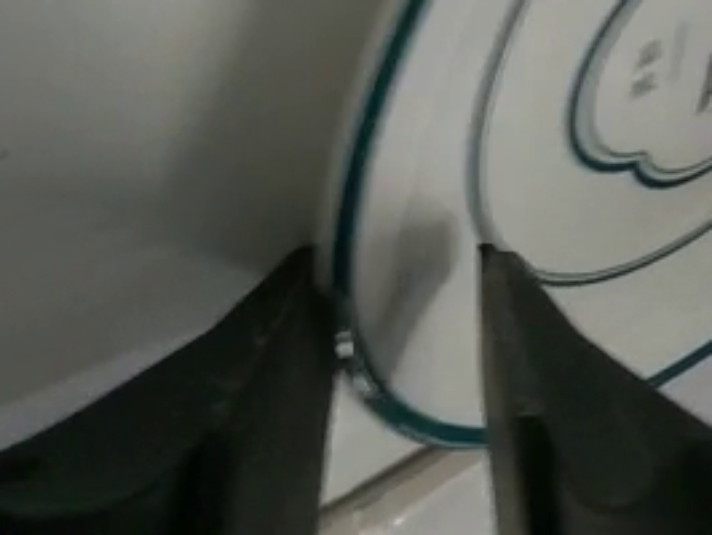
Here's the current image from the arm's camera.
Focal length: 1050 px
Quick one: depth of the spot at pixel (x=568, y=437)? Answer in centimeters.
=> 8.0 centimeters
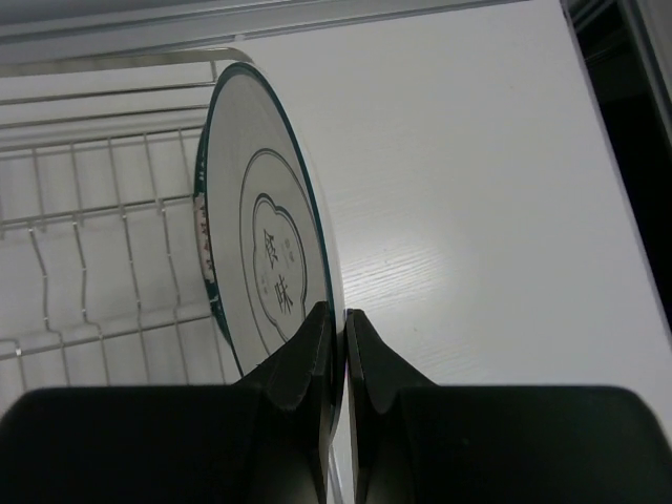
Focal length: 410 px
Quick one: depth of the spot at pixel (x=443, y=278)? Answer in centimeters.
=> 43.1 centimeters
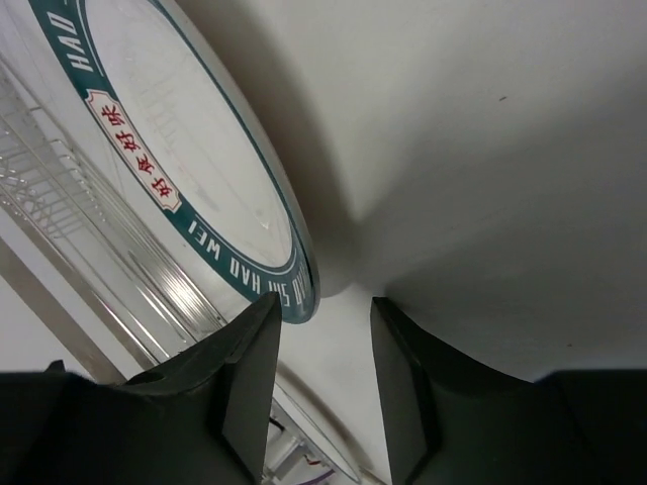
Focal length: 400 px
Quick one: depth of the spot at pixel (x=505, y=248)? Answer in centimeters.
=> 8.4 centimeters
